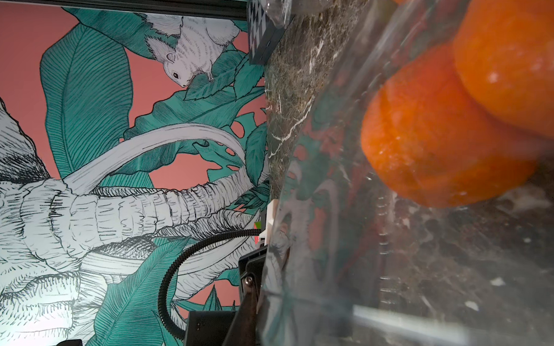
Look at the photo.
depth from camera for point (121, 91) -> The camera is 51.3 cm from point (121, 91).
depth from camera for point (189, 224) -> The camera is 56.6 cm from point (189, 224).
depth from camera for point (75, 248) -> The camera is 49.4 cm from point (75, 248).
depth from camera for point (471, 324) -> The camera is 12.6 cm from point (471, 324).
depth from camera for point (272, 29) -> The camera is 36.7 cm from point (272, 29).
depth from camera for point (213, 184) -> The camera is 58.0 cm from point (213, 184).
